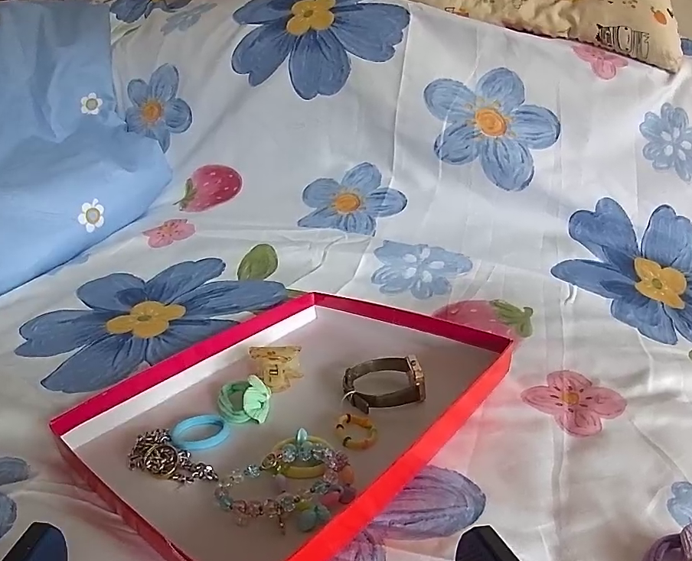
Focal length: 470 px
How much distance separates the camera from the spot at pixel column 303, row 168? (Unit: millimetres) 671 millimetres
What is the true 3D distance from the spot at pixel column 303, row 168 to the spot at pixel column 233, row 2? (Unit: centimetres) 33.3 centimetres
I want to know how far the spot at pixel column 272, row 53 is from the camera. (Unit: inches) 25.5 inches
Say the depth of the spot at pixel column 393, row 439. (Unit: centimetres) 27.7 centimetres
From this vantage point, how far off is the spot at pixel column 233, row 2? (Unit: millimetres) 683 millimetres
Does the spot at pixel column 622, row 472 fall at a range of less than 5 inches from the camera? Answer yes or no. No
